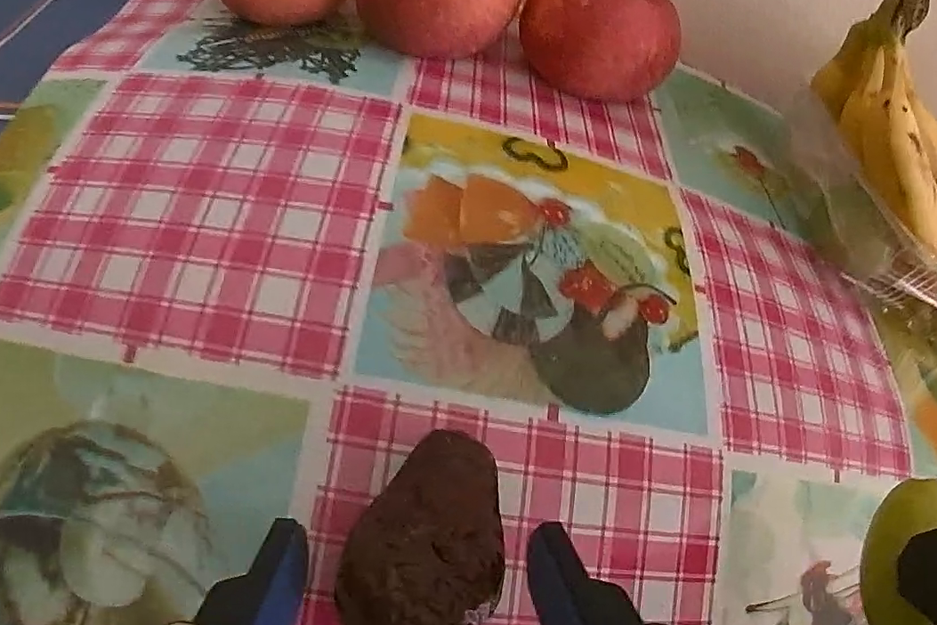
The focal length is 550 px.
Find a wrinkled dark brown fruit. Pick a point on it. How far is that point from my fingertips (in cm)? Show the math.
Where the fingertips would meet: at (411, 528), depth ~ 13.1 cm
Wrinkled dark brown fruit: at (425, 562), depth ~ 10.7 cm
Forward = object depth - fingertip depth = 10.7 - 13.1 = -2.4 cm
Right of the fingertips ~ 0.3 cm
Down from the fingertips ~ 0.1 cm
Total distance = sqrt(forward**2 + right**2 + down**2) = sqrt((-2.4)**2 + 0.3**2 + 0.1**2) = 2.4 cm
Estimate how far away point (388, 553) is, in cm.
10.8
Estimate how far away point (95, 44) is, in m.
0.196
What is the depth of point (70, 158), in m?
0.165
